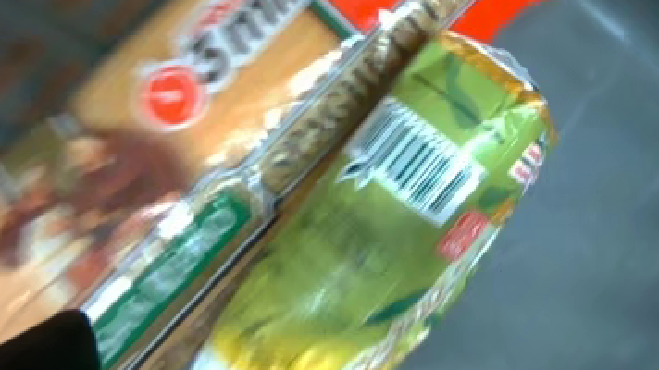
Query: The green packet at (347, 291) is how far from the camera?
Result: Approx. 15.6 cm.
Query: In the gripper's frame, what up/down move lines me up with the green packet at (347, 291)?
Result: Down: 3.4 cm.
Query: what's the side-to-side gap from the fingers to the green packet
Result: Left: 1.0 cm.
